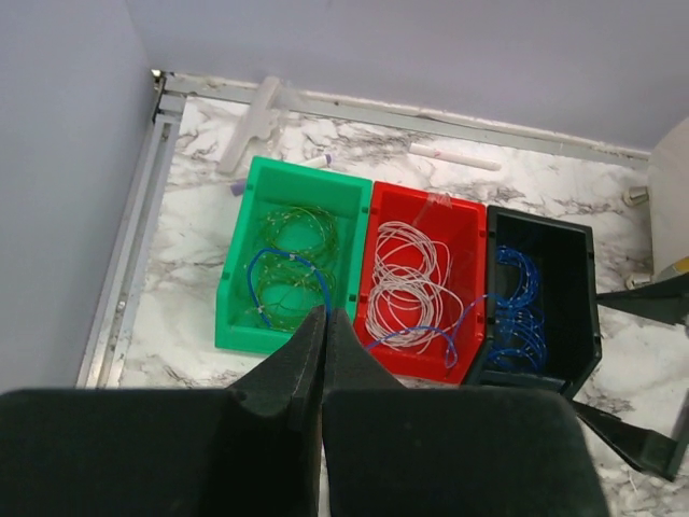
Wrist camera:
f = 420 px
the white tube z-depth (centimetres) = 53.9
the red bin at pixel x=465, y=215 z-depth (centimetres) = 44.1
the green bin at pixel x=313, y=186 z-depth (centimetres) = 42.7
